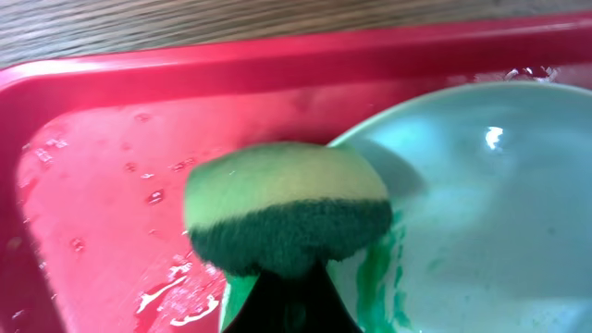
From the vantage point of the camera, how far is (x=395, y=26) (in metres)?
0.106

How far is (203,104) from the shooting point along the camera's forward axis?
10.6 centimetres

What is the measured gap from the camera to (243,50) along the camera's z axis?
0.091m

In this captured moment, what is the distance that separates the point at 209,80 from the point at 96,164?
0.053m

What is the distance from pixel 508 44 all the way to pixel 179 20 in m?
0.111

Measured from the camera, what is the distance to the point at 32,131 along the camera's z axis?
103mm

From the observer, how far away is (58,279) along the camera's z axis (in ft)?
0.395

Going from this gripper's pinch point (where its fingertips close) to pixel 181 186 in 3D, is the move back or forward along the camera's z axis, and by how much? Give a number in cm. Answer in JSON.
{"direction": "forward", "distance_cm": 1.8}

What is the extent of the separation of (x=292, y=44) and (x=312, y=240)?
58 mm

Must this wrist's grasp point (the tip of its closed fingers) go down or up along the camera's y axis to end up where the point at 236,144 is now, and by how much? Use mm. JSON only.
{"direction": "up", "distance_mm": 42}

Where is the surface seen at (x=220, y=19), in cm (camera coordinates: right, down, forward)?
(-2.6, -5.0, 10.2)

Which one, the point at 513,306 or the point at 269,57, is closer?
the point at 269,57

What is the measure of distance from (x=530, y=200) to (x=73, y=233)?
179 mm

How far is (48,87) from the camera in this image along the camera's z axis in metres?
0.090

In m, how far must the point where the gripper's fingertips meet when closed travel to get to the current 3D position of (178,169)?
0.057

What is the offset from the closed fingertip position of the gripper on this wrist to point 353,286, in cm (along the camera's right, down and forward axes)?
(2.5, 1.6, 2.9)

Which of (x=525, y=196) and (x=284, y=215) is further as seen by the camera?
(x=525, y=196)

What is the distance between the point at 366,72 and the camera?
10.4 centimetres

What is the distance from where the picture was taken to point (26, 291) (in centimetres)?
11.5

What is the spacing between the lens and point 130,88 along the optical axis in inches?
3.83

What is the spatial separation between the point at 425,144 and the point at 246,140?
0.065 meters

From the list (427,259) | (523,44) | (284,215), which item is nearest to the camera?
(284,215)

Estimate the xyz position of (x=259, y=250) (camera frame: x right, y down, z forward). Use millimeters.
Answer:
(-10, 22, 79)

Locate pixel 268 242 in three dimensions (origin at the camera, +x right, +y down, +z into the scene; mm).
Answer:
(-7, 20, 79)

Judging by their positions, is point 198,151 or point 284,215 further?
point 198,151

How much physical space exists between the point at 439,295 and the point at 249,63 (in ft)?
0.397

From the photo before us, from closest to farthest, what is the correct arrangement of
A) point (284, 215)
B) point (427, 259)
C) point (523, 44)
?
point (284, 215) < point (523, 44) < point (427, 259)
